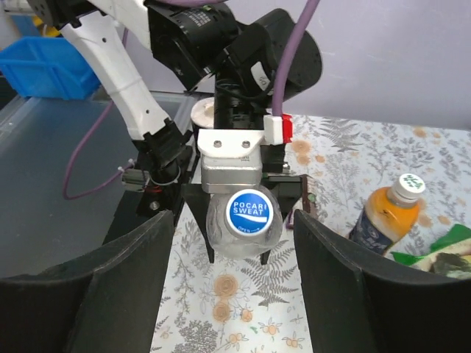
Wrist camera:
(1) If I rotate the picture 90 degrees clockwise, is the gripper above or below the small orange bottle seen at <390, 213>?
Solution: above
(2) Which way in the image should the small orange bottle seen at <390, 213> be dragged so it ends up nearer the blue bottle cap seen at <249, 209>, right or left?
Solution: left
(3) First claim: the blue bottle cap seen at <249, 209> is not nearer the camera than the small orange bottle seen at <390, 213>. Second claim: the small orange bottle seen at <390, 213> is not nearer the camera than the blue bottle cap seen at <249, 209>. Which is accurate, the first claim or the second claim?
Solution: the second claim
